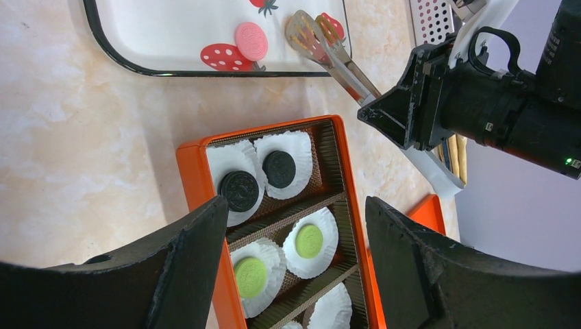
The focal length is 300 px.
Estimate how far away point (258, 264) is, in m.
0.340
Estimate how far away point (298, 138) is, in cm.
38.9
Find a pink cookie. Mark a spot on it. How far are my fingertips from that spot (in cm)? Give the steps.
Where the fingertips would meet: pixel (295, 203), depth ≈ 14.9 cm
Pink cookie: pixel (251, 40), depth ≈ 35.6 cm
Ahead = object depth - fingertip depth = 35.6 - 14.9 = 20.7 cm
Right of the fingertips ≈ -5.3 cm
Down from the fingertips ≈ -16.9 cm
Total distance = sqrt(ahead^2 + right^2 + down^2) = sqrt(20.7^2 + (-5.3)^2 + (-16.9)^2) = 27.2 cm
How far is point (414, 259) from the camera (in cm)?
8.9
